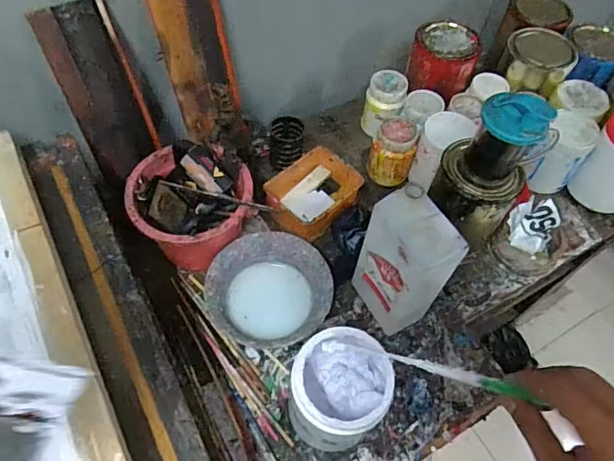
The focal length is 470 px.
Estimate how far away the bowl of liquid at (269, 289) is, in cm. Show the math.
Endpoints: (203, 289), (334, 289)
Physical span ≈ 17.3 cm
Span in pixels = 334 - 203 = 131 px
Depth = focal length × physical span / span in pixels = 470 × 17.3 / 131 = 62.1 cm
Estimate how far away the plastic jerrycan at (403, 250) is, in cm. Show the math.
Endpoints: (359, 296), (449, 219)
Physical span ≈ 14.0 cm
Span in pixels = √((449 - 359)² + (296 - 219)²) = 118 px
Depth = focal length × physical span / span in pixels = 470 × 14.0 / 118 = 55.8 cm
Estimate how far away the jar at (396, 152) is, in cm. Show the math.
Endpoints: (403, 117), (380, 186)
Physical span ≈ 11.4 cm
Span in pixels = √((403 - 380)² + (186 - 117)²) = 73 px
Depth = focal length × physical span / span in pixels = 470 × 11.4 / 73 = 73.4 cm
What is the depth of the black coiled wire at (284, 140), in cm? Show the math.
Endpoints: (282, 116), (282, 169)
Physical span ≈ 8.6 cm
Span in pixels = 169 - 116 = 53 px
Depth = focal length × physical span / span in pixels = 470 × 8.6 / 53 = 76.3 cm
